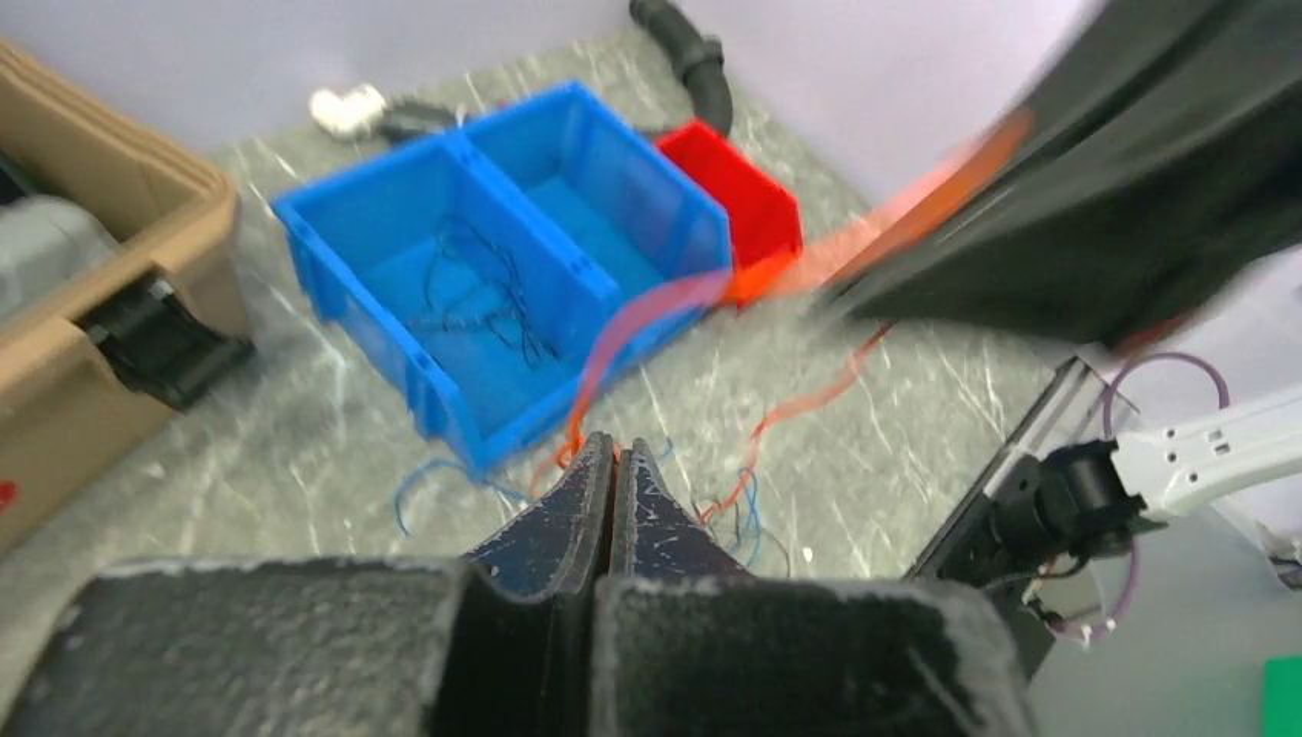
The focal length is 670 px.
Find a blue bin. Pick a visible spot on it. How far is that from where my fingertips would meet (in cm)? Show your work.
Where the fingertips would meet: pixel (622, 450), depth ≈ 14.9 cm
Blue bin: pixel (481, 241), depth ≈ 58.0 cm
Ahead = object depth - fingertip depth = 58.0 - 14.9 = 43.1 cm
Right of the fingertips ≈ -14.1 cm
Down from the fingertips ≈ -13.2 cm
Straight-line distance = sqrt(ahead^2 + right^2 + down^2) = sqrt(43.1^2 + (-14.1)^2 + (-13.2)^2) = 47.2 cm
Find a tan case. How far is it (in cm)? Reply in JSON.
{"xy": [88, 403], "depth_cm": 38.9}
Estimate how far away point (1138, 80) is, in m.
0.15
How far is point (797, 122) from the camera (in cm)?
90.3
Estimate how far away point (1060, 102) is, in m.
0.16
